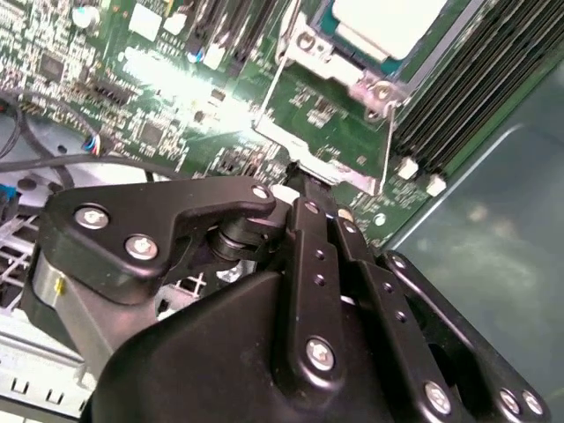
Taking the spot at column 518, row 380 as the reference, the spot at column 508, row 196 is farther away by 79 mm.
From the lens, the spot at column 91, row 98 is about 190 mm away.
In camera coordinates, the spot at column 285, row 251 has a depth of 102 mm.
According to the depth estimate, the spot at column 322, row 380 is 61 mm from the camera.
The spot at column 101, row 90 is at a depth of 181 mm.
